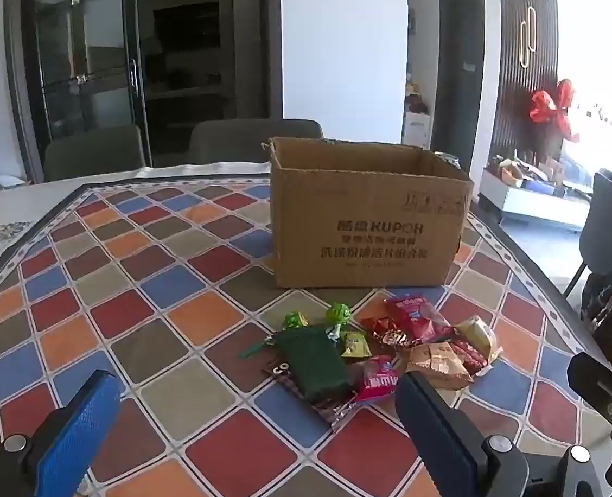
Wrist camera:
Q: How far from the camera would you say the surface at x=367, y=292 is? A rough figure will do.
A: 41 cm
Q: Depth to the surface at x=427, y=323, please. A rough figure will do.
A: 34 cm
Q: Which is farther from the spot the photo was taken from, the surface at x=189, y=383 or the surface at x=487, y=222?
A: the surface at x=487, y=222
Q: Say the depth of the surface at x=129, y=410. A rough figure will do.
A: 24 cm
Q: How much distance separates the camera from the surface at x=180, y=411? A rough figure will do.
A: 25 cm
